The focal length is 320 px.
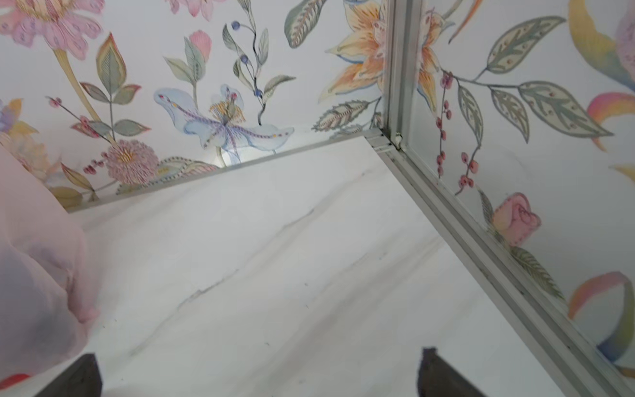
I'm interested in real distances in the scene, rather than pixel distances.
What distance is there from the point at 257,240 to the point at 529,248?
30.7 cm

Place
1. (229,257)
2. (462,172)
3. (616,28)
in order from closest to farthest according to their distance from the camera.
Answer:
(616,28), (229,257), (462,172)

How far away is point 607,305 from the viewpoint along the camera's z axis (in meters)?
0.342

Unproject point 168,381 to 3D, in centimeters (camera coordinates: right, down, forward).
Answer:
(-14.3, 16.3, 29.2)

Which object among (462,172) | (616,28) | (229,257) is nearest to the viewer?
(616,28)

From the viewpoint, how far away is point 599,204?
0.327 meters

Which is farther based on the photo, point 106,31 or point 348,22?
point 348,22

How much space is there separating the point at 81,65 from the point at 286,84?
0.314 meters

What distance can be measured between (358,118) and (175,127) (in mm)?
323

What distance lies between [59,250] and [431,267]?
40.2cm

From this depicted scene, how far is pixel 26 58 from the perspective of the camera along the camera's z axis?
39.0cm

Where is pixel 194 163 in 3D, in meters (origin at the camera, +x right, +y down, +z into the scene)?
(-0.225, -0.060, 0.559)

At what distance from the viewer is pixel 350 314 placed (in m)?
0.339

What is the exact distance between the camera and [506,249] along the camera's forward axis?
0.444m

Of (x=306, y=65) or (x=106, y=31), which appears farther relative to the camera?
(x=306, y=65)

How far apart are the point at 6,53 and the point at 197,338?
1.481 feet

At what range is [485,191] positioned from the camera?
45.3cm

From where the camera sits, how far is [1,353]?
24.9 cm

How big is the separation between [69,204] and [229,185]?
1.022ft

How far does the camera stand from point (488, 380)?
0.294 m

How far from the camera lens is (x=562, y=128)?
0.340 meters

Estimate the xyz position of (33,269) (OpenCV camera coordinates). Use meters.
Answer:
(-0.262, 0.062, 0.258)

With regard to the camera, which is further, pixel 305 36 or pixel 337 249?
pixel 305 36
